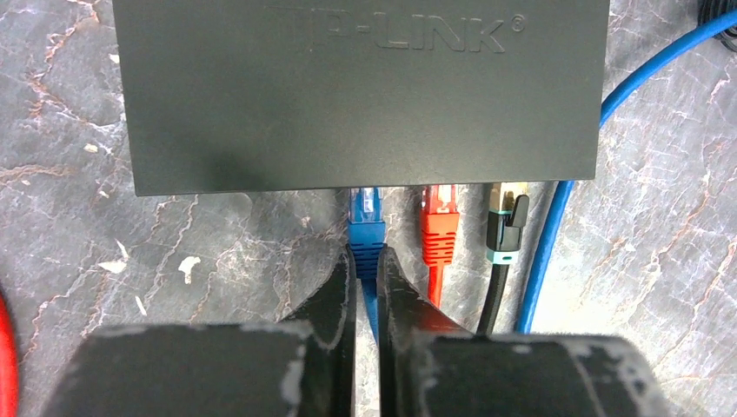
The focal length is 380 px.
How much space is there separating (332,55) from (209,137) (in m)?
0.04

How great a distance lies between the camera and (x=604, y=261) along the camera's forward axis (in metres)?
0.18

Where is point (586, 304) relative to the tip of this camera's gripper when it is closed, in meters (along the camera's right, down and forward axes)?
(0.105, 0.028, 0.033)

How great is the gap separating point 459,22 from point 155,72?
0.303 ft

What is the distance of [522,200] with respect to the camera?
0.14m

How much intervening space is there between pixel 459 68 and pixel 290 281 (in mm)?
100

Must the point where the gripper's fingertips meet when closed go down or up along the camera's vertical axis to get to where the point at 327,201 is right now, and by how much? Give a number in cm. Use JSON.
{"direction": "up", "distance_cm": 2.1}

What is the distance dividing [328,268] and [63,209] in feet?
0.31

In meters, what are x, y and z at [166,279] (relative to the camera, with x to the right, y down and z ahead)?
(-0.078, 0.026, 0.140)

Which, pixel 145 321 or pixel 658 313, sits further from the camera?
pixel 658 313

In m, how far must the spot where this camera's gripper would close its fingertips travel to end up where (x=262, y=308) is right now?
0.05

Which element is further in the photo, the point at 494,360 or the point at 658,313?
the point at 658,313

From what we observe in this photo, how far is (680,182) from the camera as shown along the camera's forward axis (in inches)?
7.19

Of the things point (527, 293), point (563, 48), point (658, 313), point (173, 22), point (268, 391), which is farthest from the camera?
point (658, 313)

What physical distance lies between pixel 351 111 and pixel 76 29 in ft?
0.31

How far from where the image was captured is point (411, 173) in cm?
12.5

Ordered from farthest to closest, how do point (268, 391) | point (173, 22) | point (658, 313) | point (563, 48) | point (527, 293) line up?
1. point (658, 313)
2. point (527, 293)
3. point (563, 48)
4. point (173, 22)
5. point (268, 391)

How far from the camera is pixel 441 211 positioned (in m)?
0.14

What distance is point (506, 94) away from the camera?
12.6 centimetres

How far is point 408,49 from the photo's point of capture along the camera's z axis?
0.12m

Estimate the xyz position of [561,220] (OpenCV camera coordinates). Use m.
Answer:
(0.086, 0.005, 0.172)

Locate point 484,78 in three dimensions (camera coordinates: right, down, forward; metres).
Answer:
(0.036, -0.043, 0.124)

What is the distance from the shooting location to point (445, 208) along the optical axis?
0.471 ft

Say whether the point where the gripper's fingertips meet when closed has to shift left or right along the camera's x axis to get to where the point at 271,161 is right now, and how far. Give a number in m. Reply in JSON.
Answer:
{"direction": "left", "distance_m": 0.030}

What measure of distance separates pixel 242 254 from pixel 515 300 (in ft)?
0.40

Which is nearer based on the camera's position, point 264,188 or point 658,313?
point 264,188

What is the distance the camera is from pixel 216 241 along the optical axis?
0.464 feet
